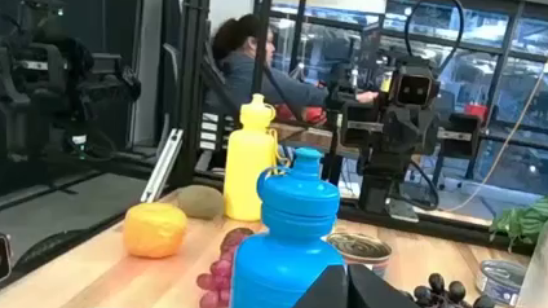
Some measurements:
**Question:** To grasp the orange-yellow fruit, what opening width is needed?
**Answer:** The orange-yellow fruit is roughly 69 mm across.

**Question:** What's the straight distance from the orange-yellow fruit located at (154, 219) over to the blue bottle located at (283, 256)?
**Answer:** Straight-line distance, the orange-yellow fruit located at (154, 219) to the blue bottle located at (283, 256): 320 mm.

